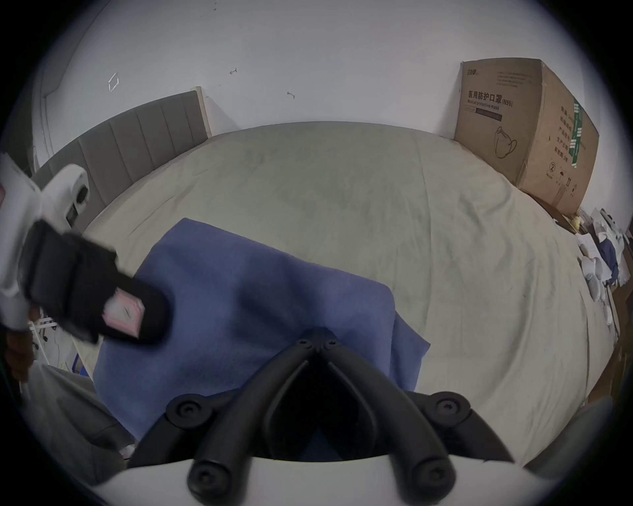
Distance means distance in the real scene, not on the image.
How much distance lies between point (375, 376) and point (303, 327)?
5.5 centimetres

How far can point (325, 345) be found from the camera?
84 millimetres

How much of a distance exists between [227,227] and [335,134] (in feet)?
1.724

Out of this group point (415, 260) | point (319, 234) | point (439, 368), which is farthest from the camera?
point (319, 234)

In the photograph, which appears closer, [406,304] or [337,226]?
[406,304]

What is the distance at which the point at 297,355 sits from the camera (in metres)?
0.078

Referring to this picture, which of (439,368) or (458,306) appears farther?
(458,306)

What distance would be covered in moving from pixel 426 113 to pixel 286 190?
3.339 ft

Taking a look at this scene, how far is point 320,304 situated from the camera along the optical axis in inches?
4.28

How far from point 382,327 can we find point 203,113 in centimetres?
142.6

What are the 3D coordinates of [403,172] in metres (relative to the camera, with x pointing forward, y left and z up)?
(0.315, -0.167, 0.156)

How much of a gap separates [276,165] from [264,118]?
84.9 cm

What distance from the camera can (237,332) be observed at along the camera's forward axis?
106 mm

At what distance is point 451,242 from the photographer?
181 millimetres

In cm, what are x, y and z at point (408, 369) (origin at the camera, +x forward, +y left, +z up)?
(9.5, -5.9, -7.4)

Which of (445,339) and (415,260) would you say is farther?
(415,260)

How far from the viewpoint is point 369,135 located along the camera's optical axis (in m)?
0.548

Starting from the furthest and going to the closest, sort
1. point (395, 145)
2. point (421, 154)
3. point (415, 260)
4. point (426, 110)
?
1. point (426, 110)
2. point (395, 145)
3. point (421, 154)
4. point (415, 260)

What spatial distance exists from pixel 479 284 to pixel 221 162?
22.63 inches

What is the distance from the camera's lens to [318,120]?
870mm

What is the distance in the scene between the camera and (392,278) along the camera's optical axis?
15.5 cm

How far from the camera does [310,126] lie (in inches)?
28.19

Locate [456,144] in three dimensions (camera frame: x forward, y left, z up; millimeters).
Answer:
(631, -673, 523)
